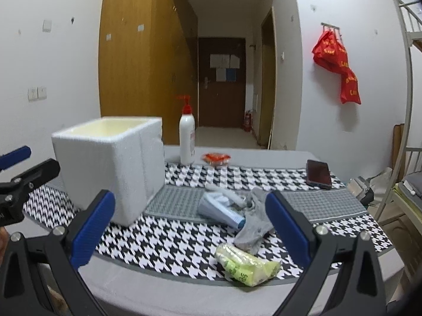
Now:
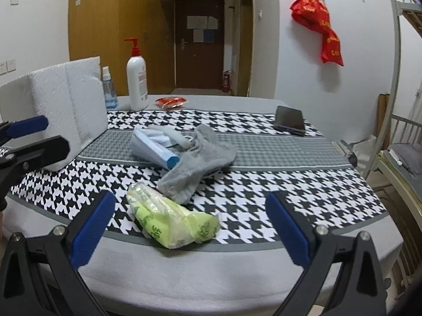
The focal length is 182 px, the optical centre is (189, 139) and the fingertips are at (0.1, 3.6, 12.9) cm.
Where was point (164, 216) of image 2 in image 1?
[250, 266]
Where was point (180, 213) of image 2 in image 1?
[259, 262]
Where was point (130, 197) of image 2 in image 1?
[219, 254]
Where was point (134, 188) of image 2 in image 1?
[221, 247]
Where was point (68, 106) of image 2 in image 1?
[140, 169]
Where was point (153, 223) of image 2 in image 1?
[241, 271]
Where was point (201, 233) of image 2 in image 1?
[272, 274]
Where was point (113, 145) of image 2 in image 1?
[177, 202]
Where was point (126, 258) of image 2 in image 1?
[219, 297]
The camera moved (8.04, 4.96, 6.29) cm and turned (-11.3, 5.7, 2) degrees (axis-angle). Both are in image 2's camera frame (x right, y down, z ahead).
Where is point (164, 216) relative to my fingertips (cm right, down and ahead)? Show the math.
Same point in image 1: (250, 266)
Lens distortion: too large to triangulate
Estimated depth: about 14.1 cm
Right of the camera: about -2.1 cm
Down from the camera: about 6.5 cm
From the fingertips = (right, down, depth) - fingertips = (-2.1, 6.5, 14.1) - (0.1, 3.6, 12.9) = (-2.2, 2.9, 1.2) cm
Between the fingers? no
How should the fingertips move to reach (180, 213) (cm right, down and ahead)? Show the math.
Same point in image 1: (259, 262)
Lens distortion: too large to triangulate
Estimated depth: about 14.3 cm
Right of the camera: about -0.8 cm
Down from the camera: about 6.2 cm
From the fingertips = (right, down, depth) - fingertips = (-0.8, 6.2, 14.3) - (0.1, 3.6, 12.9) = (-0.9, 2.6, 1.4) cm
Between the fingers? no
